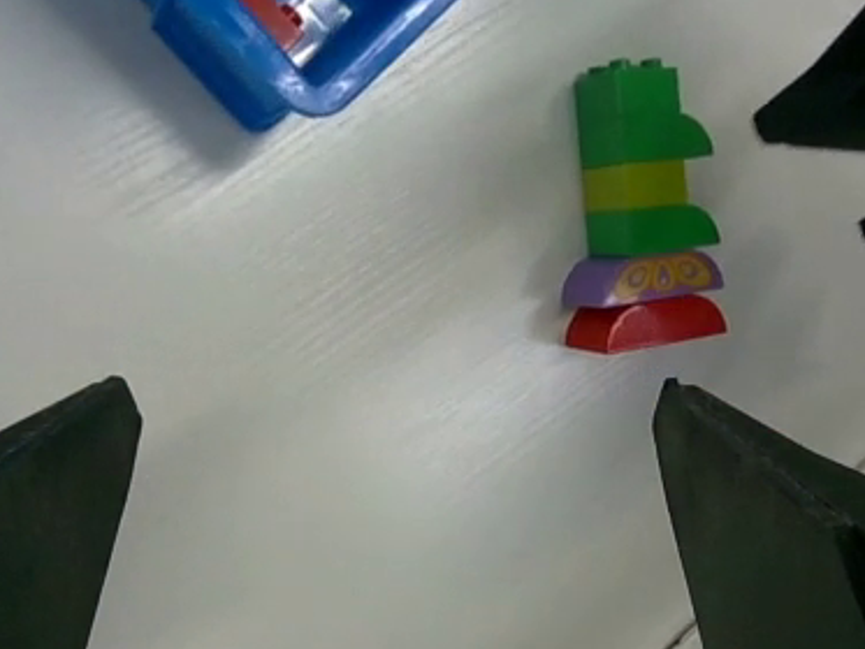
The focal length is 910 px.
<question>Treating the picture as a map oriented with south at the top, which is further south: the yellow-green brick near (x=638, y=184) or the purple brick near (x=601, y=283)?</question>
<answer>the yellow-green brick</answer>
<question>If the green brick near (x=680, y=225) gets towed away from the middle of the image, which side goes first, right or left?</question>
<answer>right</answer>
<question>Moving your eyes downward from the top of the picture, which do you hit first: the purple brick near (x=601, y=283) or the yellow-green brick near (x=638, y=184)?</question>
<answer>the yellow-green brick</answer>
